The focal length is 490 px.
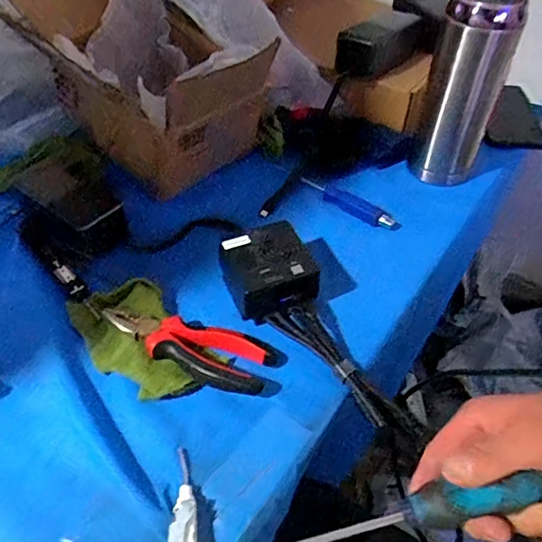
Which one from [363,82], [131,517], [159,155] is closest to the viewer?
[131,517]

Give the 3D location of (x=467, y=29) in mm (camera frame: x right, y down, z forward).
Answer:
(187, -230, 465)

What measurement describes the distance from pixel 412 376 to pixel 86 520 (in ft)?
2.377

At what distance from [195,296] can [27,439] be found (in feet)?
0.606

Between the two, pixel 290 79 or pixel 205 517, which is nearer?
pixel 205 517

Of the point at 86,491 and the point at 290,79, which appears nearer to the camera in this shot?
the point at 86,491

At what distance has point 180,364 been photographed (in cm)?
40.5

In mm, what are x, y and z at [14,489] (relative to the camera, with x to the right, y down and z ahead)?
(-182, 156, 348)

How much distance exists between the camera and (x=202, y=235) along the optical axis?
526 mm

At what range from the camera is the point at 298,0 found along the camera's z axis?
733 mm

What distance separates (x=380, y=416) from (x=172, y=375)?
173 millimetres

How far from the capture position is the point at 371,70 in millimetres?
590

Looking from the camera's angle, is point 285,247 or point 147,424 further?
point 285,247

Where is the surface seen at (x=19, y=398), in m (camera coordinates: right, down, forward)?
(-0.204, 0.103, 0.396)

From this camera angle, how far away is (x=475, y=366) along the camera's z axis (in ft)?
3.047

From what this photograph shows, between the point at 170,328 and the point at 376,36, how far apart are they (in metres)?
0.434

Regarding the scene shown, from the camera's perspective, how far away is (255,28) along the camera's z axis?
601mm

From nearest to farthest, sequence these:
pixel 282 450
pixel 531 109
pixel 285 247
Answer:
pixel 282 450 → pixel 285 247 → pixel 531 109

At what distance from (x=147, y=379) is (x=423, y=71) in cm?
45.6

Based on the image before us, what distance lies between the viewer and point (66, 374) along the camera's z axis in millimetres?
408

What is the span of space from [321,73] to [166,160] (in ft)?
0.800

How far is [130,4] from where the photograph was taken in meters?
0.594

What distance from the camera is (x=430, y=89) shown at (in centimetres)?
58.7
